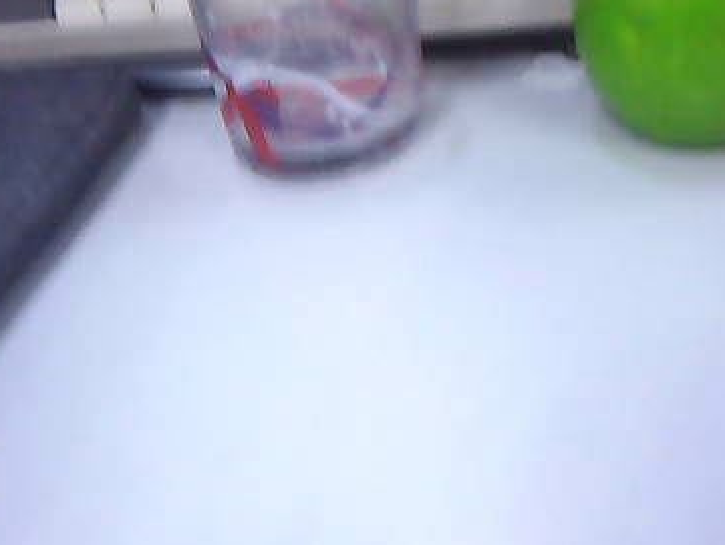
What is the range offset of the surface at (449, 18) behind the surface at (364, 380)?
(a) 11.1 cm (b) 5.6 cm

(a)

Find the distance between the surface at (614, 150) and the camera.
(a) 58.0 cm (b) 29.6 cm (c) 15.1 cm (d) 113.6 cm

(b)

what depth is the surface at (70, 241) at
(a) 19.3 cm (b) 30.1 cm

(b)

